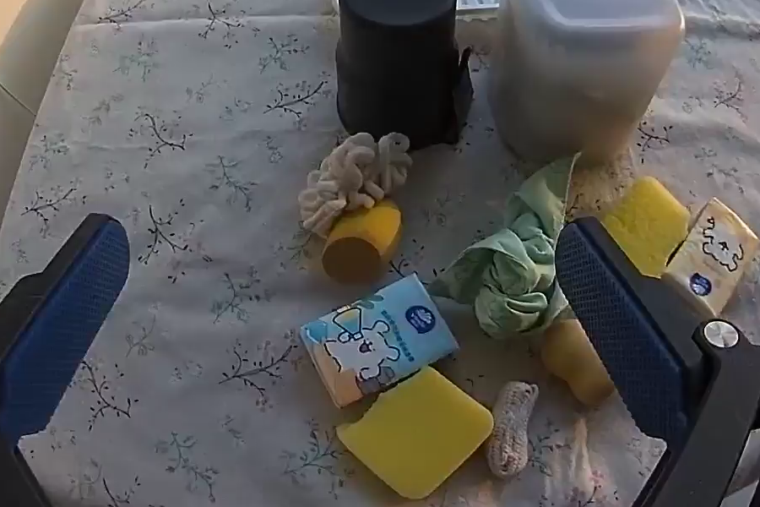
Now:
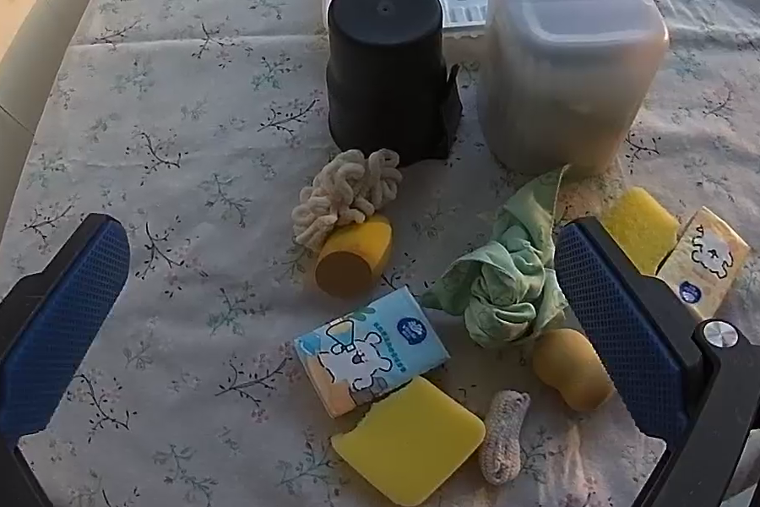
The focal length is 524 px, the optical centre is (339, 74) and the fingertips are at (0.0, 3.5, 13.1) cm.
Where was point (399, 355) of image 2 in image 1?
[406, 344]
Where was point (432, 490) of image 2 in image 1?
[438, 483]
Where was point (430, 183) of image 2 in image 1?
[439, 169]
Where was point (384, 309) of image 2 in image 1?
[392, 297]
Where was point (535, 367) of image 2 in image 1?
[544, 358]
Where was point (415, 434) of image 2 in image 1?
[422, 425]
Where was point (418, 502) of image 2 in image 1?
[424, 494]
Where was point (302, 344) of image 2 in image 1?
[308, 332]
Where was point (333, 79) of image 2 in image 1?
[343, 60]
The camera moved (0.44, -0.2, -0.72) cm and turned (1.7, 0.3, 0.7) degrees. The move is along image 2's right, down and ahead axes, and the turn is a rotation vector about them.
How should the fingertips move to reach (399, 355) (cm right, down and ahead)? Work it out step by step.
In image 1: (406, 344)
Lens distortion: too large to triangulate
Depth by eye ≈ 26.0 cm
Right of the camera ≈ 3.3 cm
Down from the camera ≈ 15.7 cm
From the fingertips = (right, down, depth) - fingertips = (3.3, 15.7, 26.0) - (0.0, 3.5, 13.1) = (3.3, 12.2, 12.9) cm
Between the fingers? no
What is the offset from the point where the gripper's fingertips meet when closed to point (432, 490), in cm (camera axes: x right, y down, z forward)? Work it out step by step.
In image 1: (438, 483)
Lens distortion: too large to triangulate
Depth by eye ≈ 20.5 cm
Right of the camera ≈ 4.9 cm
Down from the camera ≈ 21.7 cm
From the fingertips = (right, down, depth) - fingertips = (4.9, 21.7, 20.5) - (0.0, 3.5, 13.1) = (4.9, 18.2, 7.4) cm
Between the fingers? no
